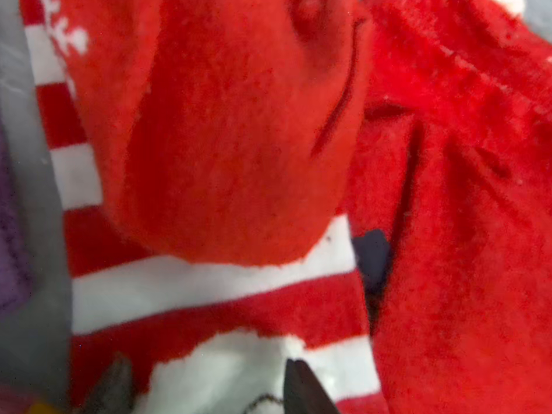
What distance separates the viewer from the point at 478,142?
0.116 metres

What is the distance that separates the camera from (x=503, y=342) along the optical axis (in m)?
0.119

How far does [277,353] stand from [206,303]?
0.021 meters

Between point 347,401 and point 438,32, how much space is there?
9.3cm

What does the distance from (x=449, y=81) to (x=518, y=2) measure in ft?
0.130

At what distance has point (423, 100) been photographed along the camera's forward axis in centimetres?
11.3

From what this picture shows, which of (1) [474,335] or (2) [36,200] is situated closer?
(2) [36,200]

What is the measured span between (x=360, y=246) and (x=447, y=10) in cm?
6.1

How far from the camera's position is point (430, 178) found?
11.3 centimetres

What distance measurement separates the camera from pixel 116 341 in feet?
0.311

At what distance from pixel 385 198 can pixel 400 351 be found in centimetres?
3.8

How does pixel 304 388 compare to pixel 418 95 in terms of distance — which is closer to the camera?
pixel 304 388

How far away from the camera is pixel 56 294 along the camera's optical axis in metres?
0.096

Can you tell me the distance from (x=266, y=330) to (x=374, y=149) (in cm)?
5.2

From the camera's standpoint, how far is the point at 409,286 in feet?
0.376

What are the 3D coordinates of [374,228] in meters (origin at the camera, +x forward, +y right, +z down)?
(0.113, 0.025, 0.005)

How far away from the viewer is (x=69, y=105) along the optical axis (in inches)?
3.57

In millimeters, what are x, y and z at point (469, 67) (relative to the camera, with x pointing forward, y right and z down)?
(108, 50, -35)

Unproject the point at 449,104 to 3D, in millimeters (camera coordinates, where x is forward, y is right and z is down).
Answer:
(113, 46, -27)

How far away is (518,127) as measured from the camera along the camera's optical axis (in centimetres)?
11.3
